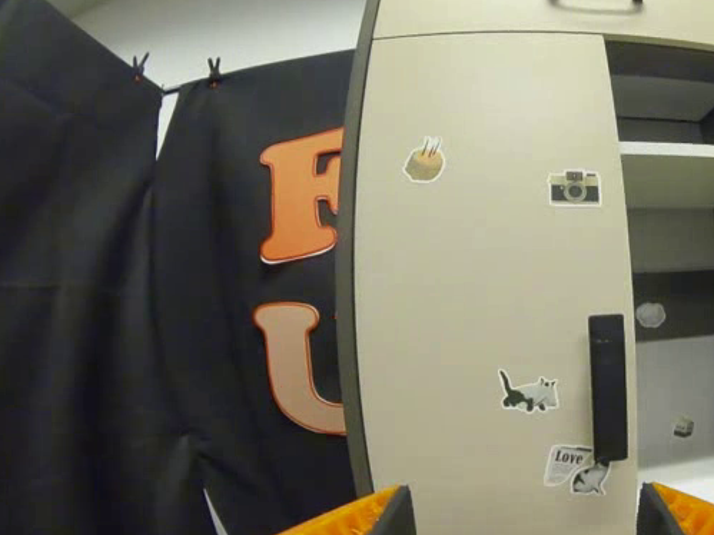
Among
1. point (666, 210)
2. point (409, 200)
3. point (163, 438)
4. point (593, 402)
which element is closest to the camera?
point (593, 402)

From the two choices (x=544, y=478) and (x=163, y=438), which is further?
(x=163, y=438)

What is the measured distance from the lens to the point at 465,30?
42.9 centimetres

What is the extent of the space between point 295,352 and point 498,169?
0.701m

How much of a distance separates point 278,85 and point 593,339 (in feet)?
3.428

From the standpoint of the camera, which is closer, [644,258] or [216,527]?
[644,258]

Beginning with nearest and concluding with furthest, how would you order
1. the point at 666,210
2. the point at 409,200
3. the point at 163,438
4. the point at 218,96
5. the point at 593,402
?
1. the point at 593,402
2. the point at 409,200
3. the point at 666,210
4. the point at 163,438
5. the point at 218,96

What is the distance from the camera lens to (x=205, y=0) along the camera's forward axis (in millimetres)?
1557

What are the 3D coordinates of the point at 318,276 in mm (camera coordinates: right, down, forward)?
(-83, 22, 967)

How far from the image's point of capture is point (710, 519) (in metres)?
0.080

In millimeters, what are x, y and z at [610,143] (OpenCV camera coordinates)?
(228, -136, 364)

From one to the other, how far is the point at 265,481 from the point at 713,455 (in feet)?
3.117

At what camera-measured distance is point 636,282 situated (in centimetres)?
58.2

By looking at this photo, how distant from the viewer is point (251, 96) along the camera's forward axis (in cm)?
110.6

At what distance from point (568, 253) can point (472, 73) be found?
0.759ft

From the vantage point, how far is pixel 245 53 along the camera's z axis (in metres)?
1.391

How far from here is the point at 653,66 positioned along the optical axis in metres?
0.428

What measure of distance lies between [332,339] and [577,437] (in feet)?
2.104

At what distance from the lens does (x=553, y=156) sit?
0.380 meters

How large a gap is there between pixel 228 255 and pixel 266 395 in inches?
14.30

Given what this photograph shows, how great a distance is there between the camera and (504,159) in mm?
394

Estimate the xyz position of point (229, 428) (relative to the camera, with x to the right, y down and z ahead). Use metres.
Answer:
(-0.330, 0.411, 1.001)

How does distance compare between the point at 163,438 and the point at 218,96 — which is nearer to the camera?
the point at 163,438
